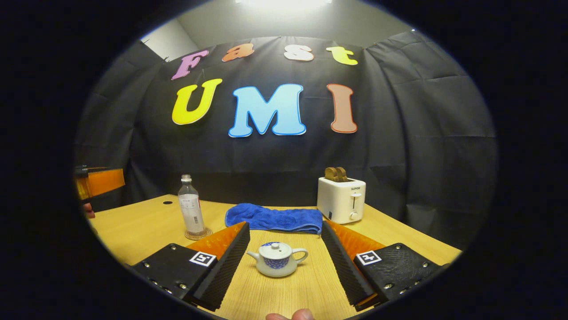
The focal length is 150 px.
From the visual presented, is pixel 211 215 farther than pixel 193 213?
Yes

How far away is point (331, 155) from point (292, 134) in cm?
21.3

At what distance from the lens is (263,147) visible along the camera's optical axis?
0.630 m

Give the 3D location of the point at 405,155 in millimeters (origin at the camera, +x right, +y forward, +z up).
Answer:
(591, 507, 47)

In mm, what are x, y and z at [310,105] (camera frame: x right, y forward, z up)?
(122, 629, 325)

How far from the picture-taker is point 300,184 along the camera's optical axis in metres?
0.638

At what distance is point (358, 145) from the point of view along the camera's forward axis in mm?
640

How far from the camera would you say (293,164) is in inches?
24.95

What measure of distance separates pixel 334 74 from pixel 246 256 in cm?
99.3

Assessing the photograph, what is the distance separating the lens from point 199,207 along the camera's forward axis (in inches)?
13.02

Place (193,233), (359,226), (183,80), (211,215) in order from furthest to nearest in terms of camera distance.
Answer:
(183,80)
(211,215)
(359,226)
(193,233)

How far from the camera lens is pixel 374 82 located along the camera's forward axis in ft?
1.972

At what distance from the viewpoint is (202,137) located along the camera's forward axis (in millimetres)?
624

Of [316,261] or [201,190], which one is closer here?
[316,261]

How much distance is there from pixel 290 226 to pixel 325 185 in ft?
0.718

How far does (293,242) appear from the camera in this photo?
0.334 m

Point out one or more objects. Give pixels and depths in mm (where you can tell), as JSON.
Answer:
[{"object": "table", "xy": [133, 231]}, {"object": "teapot", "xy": [277, 259], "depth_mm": 179}]

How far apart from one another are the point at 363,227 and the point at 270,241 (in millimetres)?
301
